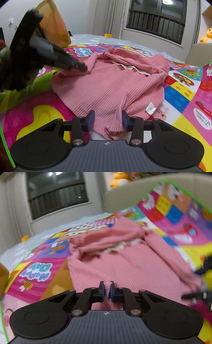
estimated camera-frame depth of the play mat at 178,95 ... 0.242 m
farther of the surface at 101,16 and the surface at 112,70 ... the surface at 101,16
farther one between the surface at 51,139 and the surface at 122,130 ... the surface at 122,130
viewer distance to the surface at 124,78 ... 0.217 m
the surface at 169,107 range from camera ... 0.194 m
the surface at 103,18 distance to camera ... 2.024 m
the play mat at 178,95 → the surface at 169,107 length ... 0.091 m
